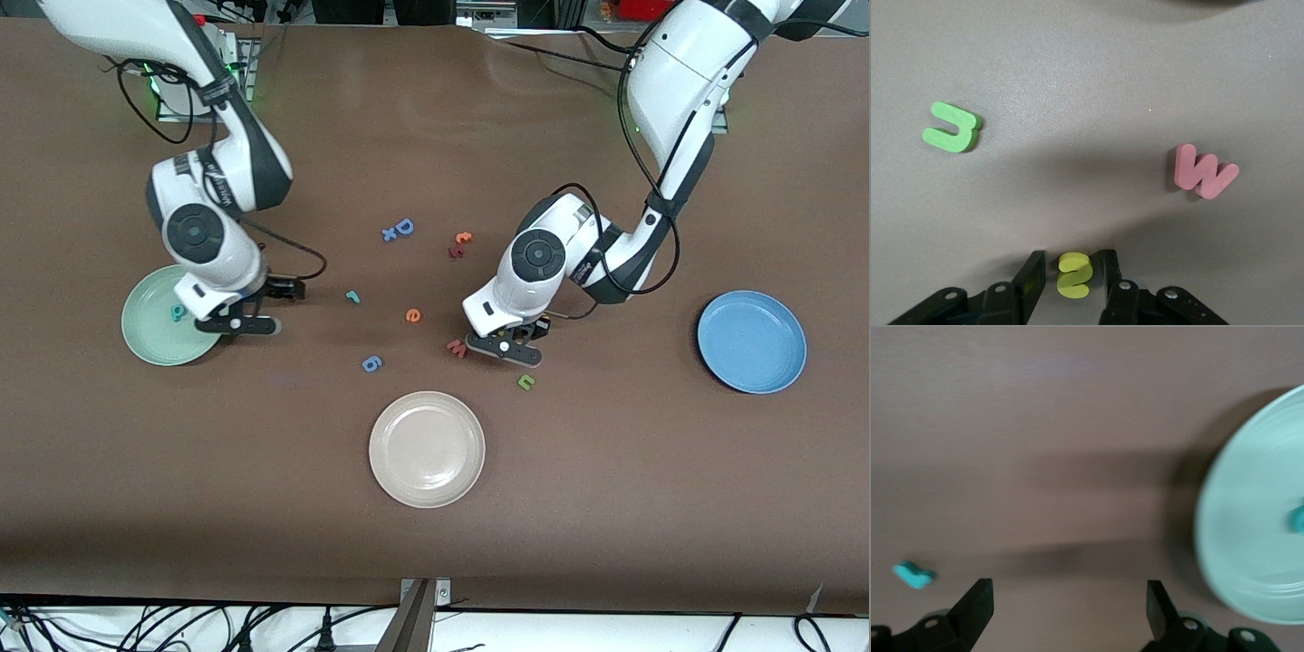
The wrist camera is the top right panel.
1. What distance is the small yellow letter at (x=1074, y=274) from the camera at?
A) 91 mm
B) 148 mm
B)
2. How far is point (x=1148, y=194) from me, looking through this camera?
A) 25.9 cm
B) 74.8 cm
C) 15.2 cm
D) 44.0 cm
C)
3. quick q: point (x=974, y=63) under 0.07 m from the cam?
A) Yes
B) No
B)
